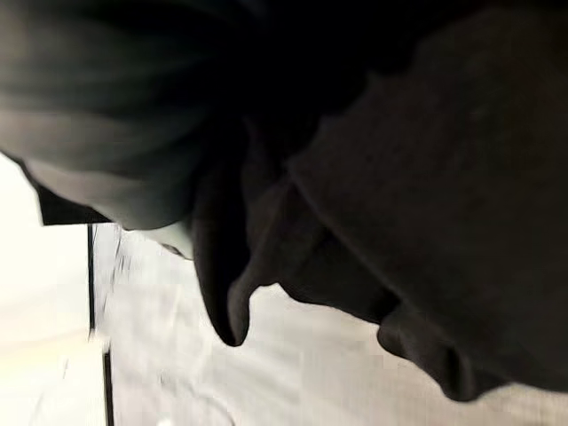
Q1. camera to the point at [161, 147] distance pls
Measure in mm.
A1. It's roughly 69 millimeters from the lens.

Q2. Depth reading at the point at [562, 116] in mm?
A2. Around 76 millimeters.

Q3. How much is the distance from the point at [374, 238] to the point at [145, 192] in mm?
A3. roughly 65 millimeters

Q4. Judging from the image, how far is the point at [168, 111] from the point at [161, 147] in mm?
A4. It comes to 10 millimeters.

Q5. depth of the point at [357, 169]
Measure in mm.
A5. Depth: 72 millimeters.

